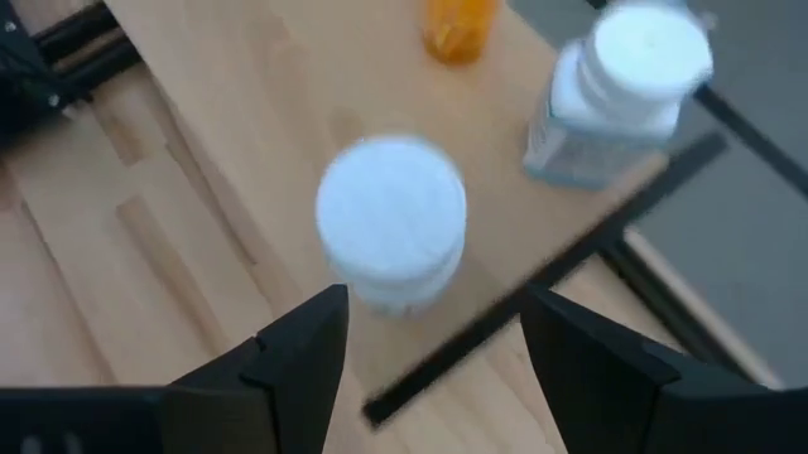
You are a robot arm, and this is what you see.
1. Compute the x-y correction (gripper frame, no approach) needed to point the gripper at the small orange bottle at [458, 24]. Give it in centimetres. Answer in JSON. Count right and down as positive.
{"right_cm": 1.9, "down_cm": -8.0}
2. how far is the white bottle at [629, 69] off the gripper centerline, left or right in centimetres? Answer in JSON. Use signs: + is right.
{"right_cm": 6.9}
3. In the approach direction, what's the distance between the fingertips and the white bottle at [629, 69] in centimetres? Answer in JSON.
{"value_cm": 5.7}
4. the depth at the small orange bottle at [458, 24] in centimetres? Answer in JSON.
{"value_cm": 21.0}
